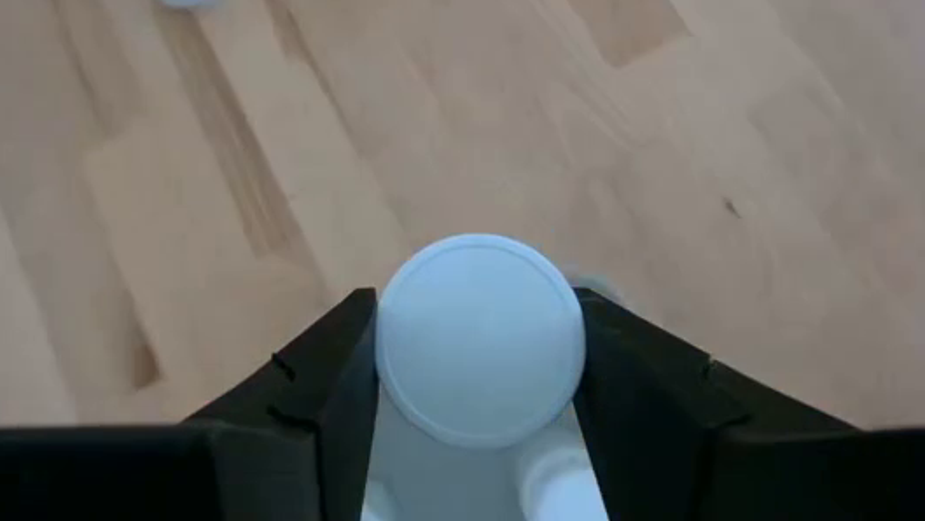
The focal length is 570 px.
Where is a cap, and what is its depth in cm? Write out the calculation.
Pixel: (478, 319)
Edges: (480, 235), (480, 446)
Span in pixels = 446 - 235 = 211 px
Real span ≈ 3.3 cm
Distance = focal length × real span / span in pixels = 570 × 3.3 / 211 = 8.9 cm
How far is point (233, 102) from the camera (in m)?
0.305
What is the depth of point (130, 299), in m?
0.284
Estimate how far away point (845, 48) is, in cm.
29.8
